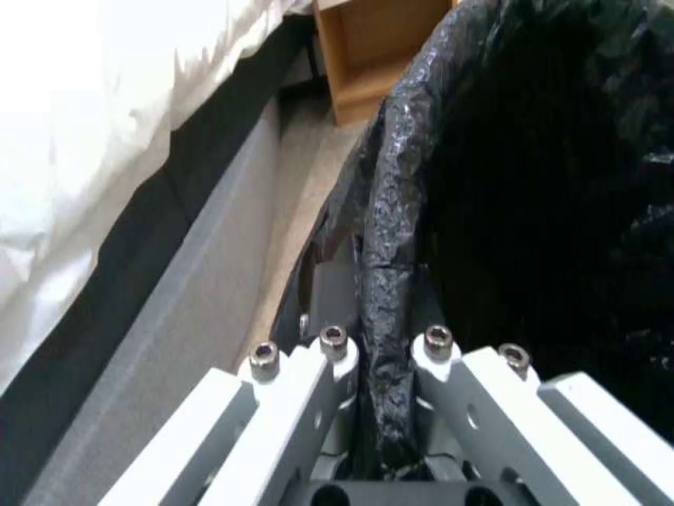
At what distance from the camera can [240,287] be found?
24.51 inches

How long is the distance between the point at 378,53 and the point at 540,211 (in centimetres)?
120.5

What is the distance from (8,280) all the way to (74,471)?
0.16 m

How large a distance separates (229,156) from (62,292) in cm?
39.1

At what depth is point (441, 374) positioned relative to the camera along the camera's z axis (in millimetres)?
88

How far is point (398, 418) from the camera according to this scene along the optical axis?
0.298 ft

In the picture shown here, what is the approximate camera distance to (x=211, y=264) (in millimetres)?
541

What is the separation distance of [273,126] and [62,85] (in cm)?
66.7

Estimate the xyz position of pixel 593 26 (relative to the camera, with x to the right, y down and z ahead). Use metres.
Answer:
(0.105, -0.071, 0.140)

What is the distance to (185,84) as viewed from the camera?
0.46 meters

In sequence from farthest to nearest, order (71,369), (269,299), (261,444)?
(269,299), (71,369), (261,444)

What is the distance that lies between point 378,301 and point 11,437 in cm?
37.5

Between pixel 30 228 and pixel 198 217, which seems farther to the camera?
pixel 198 217

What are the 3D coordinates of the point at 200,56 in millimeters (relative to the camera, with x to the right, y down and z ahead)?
(-201, -214, 491)

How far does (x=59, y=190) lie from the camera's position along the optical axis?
30.2cm

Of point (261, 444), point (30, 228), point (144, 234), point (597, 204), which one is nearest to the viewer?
point (261, 444)

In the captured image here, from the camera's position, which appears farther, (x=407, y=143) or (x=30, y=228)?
(x=30, y=228)

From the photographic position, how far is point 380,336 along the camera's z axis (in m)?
0.10

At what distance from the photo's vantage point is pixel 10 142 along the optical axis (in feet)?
0.88

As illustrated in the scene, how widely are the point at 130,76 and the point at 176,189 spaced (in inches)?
6.35

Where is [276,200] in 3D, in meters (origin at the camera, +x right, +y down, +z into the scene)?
(-0.174, -0.111, 0.937)

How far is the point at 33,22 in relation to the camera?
0.956 ft

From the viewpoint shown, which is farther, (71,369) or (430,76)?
(71,369)
